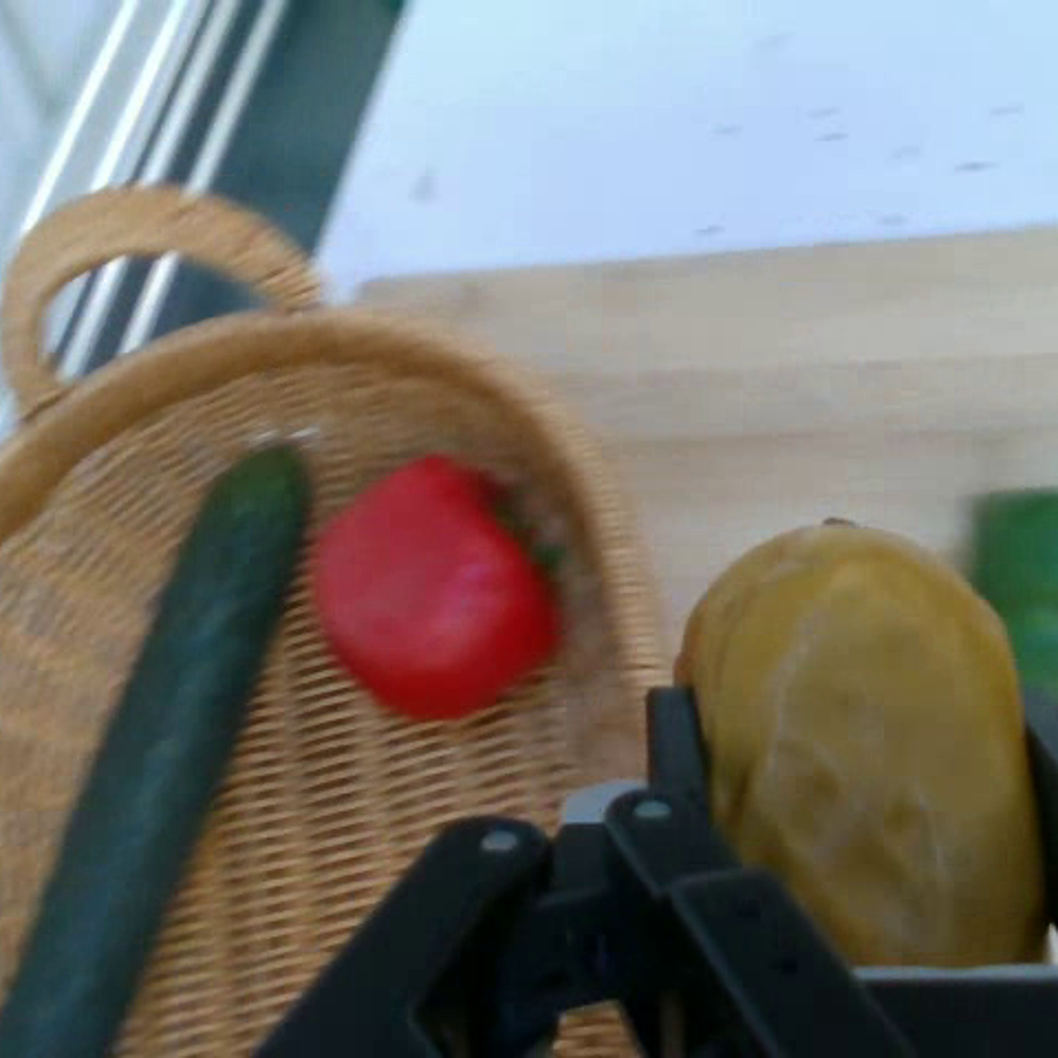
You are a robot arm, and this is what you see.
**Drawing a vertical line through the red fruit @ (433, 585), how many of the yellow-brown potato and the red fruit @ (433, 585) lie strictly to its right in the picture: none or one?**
one

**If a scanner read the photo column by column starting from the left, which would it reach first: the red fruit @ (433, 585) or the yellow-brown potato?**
the red fruit

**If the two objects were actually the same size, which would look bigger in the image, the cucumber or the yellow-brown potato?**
the yellow-brown potato

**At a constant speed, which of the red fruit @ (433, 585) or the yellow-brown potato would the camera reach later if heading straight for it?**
the red fruit

